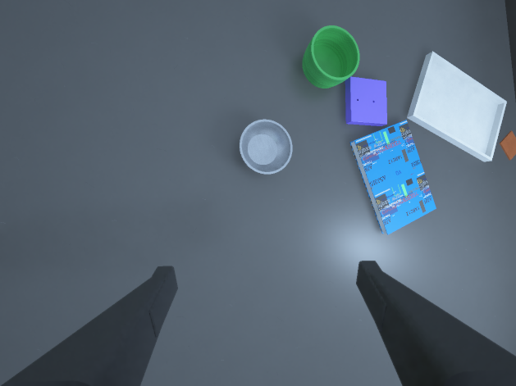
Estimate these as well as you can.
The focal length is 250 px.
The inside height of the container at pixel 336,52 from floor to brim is 4.6 centimeters.
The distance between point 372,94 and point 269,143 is 23.7 centimeters.
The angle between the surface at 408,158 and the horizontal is 0°.
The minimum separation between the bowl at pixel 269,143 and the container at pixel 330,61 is 11.6 centimeters.
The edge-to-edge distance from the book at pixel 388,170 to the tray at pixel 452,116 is 1.8 centimeters.
